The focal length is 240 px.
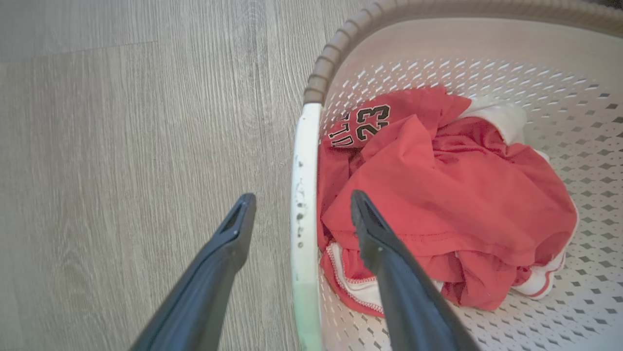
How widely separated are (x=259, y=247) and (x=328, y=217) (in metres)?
0.103

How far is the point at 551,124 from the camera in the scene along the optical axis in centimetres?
21.7

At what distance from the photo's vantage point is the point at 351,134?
210 millimetres

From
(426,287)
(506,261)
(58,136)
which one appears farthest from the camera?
(58,136)

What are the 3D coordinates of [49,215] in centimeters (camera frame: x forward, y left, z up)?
(24.8, 28.7, -5.3)

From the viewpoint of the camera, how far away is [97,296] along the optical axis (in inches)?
9.67

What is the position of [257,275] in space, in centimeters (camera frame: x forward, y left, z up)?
(26.5, 5.8, -12.1)

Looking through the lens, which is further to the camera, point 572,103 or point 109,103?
point 109,103

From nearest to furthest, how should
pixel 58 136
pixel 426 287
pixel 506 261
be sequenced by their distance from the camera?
1. pixel 426 287
2. pixel 506 261
3. pixel 58 136

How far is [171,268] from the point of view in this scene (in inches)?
10.08

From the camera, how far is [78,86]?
26.6cm

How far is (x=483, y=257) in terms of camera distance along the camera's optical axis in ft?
0.651

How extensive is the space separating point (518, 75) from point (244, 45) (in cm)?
27.7

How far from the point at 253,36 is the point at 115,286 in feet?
1.061

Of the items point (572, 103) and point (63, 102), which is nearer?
point (572, 103)

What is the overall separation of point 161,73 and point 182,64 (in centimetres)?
2.6

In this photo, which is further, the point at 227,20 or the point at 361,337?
the point at 227,20

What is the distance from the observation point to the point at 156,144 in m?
0.265

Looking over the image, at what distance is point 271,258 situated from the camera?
267mm

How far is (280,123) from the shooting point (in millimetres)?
281

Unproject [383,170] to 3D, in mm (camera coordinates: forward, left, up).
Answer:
(185, -57, -2)

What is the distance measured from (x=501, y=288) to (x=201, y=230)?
29.6 centimetres

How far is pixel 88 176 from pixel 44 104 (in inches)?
4.12
